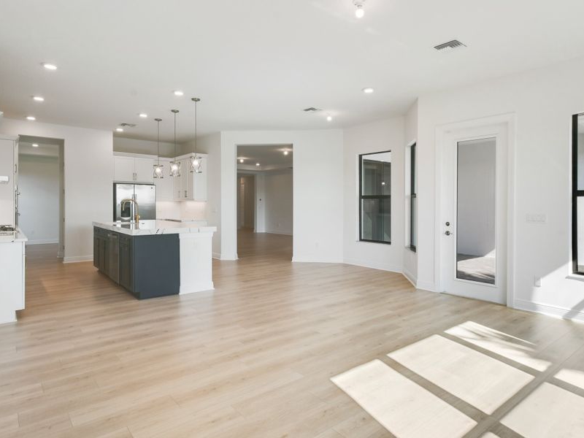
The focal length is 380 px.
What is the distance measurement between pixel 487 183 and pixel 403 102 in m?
1.82

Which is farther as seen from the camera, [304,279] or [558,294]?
[304,279]

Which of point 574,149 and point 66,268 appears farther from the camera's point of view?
point 66,268

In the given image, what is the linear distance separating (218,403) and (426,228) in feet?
13.5

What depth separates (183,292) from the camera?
207 inches

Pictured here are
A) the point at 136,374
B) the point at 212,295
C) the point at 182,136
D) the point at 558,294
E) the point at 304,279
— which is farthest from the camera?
the point at 182,136

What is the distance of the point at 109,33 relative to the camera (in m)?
3.65

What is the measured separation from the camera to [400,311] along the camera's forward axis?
4.44 meters

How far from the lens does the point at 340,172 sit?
26.0 ft

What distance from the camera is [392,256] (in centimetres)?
705

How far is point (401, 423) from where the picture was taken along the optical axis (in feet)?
7.03

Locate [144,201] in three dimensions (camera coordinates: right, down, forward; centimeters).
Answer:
(-346, -40, 888)

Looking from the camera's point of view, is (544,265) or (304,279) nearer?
(544,265)

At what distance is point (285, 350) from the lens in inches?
128

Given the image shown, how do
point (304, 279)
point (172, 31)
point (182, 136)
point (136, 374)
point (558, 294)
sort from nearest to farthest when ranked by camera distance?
point (136, 374)
point (172, 31)
point (558, 294)
point (304, 279)
point (182, 136)

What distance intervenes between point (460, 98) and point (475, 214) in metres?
1.60

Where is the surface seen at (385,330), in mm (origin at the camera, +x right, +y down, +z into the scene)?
(937, 1111, 3763)

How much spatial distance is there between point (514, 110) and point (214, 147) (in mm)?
5967

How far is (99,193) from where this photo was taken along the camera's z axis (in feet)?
26.9

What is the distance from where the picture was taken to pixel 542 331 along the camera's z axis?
3.78m

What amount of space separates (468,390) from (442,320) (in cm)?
163

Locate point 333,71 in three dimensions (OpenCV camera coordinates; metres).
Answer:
(0.51, -1.79, 4.61)

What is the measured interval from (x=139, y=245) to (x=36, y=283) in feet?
7.55
